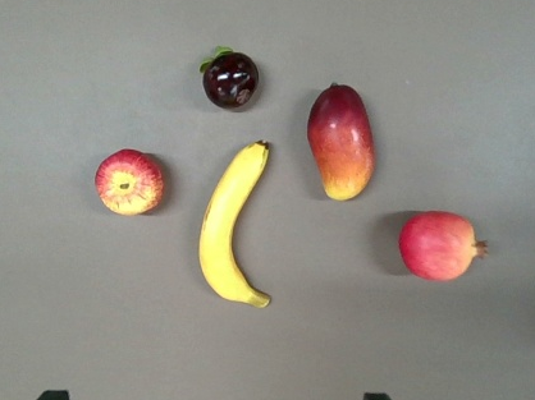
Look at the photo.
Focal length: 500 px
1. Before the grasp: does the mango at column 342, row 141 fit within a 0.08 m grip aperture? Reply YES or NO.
YES.
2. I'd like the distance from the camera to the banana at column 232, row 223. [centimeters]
56.3 cm.
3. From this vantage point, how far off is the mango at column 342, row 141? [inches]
20.2 in.
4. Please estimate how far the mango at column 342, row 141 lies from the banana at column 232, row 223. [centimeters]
15.1 cm.
